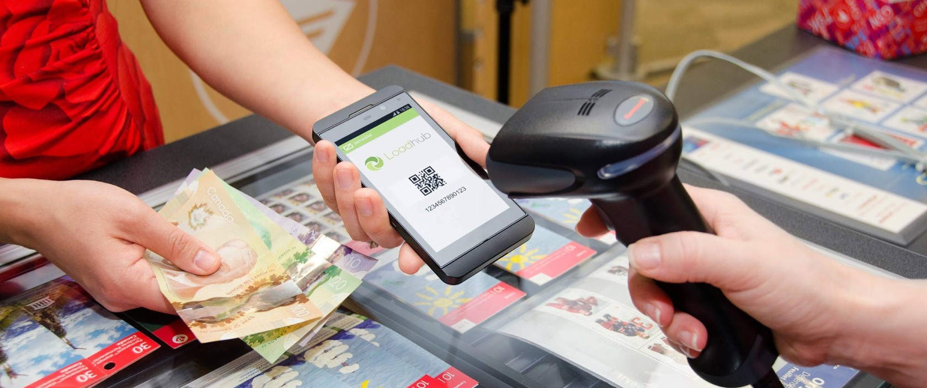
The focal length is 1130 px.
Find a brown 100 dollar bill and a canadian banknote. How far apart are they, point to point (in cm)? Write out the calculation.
Brown 100 dollar bill: at (236, 277), depth ~ 69.8 cm
Canadian banknote: at (306, 269), depth ~ 71.4 cm
Offset across the image ~ 4.1 cm
Depth offset = 71.4 - 69.8 = 1.6 cm
Distance = sqrt(offset across the image**2 + depth offset**2) = sqrt(4.1**2 + 1.6**2) = 4.4 cm
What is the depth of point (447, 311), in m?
0.707
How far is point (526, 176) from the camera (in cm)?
59.6
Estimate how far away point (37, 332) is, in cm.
67.6
